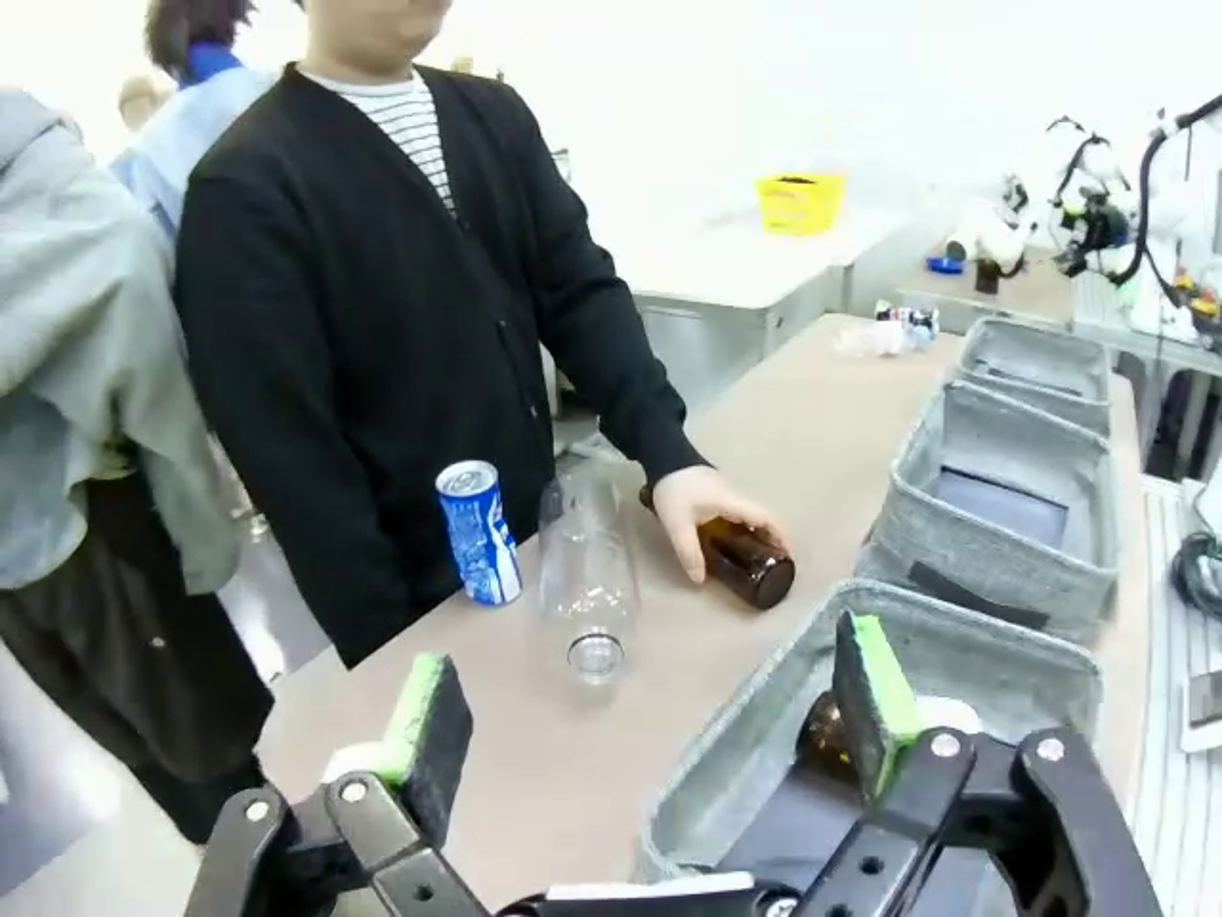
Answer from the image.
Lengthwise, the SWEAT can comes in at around 0.4 ft.
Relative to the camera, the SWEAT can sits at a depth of 1.9 ft.
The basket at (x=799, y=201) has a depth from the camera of 6.9 ft.
